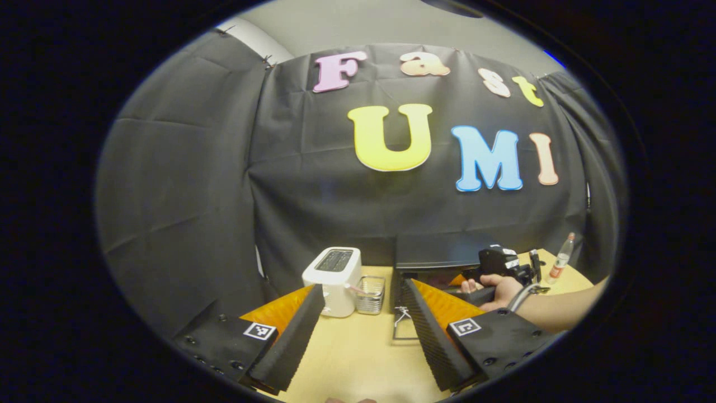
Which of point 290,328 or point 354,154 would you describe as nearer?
point 290,328

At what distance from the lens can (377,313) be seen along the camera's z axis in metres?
0.448

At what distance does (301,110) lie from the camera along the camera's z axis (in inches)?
28.22

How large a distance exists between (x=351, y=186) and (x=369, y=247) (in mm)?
311

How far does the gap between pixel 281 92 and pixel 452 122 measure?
2.839ft

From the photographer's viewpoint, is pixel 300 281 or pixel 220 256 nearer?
pixel 220 256

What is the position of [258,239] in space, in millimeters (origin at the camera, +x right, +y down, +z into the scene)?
(-523, 203, 812)

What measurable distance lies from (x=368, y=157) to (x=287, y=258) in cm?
68.5

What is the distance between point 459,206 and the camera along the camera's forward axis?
0.660 metres

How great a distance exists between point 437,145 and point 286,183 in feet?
2.238

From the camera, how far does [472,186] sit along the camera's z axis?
0.635m

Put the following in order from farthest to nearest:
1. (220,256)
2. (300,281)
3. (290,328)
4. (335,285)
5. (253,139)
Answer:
(300,281) → (253,139) → (220,256) → (335,285) → (290,328)

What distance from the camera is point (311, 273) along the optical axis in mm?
457

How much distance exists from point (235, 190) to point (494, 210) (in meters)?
1.120

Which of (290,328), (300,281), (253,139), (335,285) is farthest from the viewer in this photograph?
(300,281)

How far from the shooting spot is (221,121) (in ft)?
1.664

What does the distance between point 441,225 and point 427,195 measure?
6.33 inches

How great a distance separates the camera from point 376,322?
16.25 inches

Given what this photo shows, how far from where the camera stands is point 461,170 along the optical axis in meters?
0.633

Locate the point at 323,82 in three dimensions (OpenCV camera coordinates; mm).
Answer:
(-179, -701, 689)

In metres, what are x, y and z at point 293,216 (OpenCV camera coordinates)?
(-0.307, 0.064, 0.801)

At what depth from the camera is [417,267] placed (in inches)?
15.83
